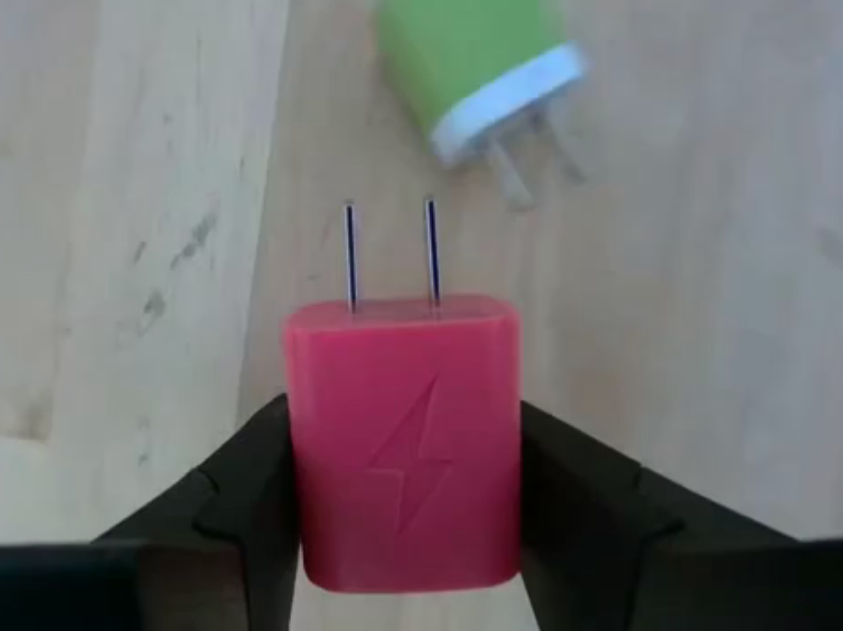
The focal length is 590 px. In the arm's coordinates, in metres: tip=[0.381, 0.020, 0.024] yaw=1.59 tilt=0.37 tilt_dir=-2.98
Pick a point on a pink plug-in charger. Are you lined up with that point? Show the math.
Pink plug-in charger: pixel (403, 455)
Where the gripper would land: (394, 414)
Error right in the picture ~ 0.000 m
Error up in the picture ~ -0.001 m
Picture right, in the arm's axes = (cos(yaw), sin(yaw)) = (cos(1.59), sin(1.59)) = (-0.019, 1.000)
Picture up, in the arm's axes = (-sin(yaw), cos(yaw)) = (-1.000, -0.019)
Move = error right * picture right + error up * picture up = 0.000 * (-0.019, 1.000) + (-0.001) * (-1.000, -0.019) = (0.001, 0.000) m
Target = tip + move = (0.381, 0.020) + (0.001, 0.000) = (0.382, 0.020) m
Distance to move = sqrt(0.001**2 + 0.000**2) = 0.001 m
Lined up (within 0.02 m)? 0.001 < 0.02, so yes
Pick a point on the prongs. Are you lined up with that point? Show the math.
Prongs: pixel (434, 253)
Where the gripper would land: (394, 414)
Error right in the picture ~ 0.011 m
Error up in the picture ~ 0.034 m
Picture right, in the arm's axes = (cos(yaw), sin(yaw)) = (cos(1.59), sin(1.59)) = (-0.019, 1.000)
Picture up, in the arm's axes = (-sin(yaw), cos(yaw)) = (-1.000, -0.019)
Move = error right * picture right + error up * picture up = 0.011 * (-0.019, 1.000) + 0.034 * (-1.000, -0.019) = (-0.034, 0.010) m
Target = tip + move = (0.381, 0.020) + (-0.034, 0.010) = (0.347, 0.030) m
Distance to move = sqrt((-0.034)**2 + 0.010**2) = 0.035 m
Lined up (within 0.02 m)? 0.035 >= 0.02, so no
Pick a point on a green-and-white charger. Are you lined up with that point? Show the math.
Green-and-white charger: pixel (475, 64)
Where the gripper would land: (394, 414)
Error right in the picture ~ 0.015 m
Error up in the picture ~ 0.067 m
Picture right, in the arm's axes = (cos(yaw), sin(yaw)) = (cos(1.59), sin(1.59)) = (-0.019, 1.000)
Picture up, in the arm's axes = (-sin(yaw), cos(yaw)) = (-1.000, -0.019)
Move = error right * picture right + error up * picture up = 0.015 * (-0.019, 1.000) + 0.067 * (-1.000, -0.019) = (-0.067, 0.014) m
Target = tip + move = (0.381, 0.020) + (-0.067, 0.014) = (0.314, 0.034) m
Distance to move = sqrt((-0.067)**2 + 0.014**2) = 0.068 m
Lined up (within 0.02 m)? 0.068 >= 0.02, so no
